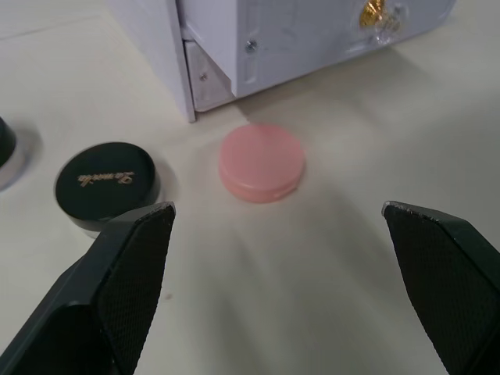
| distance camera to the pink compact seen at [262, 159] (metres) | 0.197 |
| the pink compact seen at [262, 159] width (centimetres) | 5.4 |
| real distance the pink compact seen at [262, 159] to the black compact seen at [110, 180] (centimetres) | 9.0 |
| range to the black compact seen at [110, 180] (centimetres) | 16.7 |
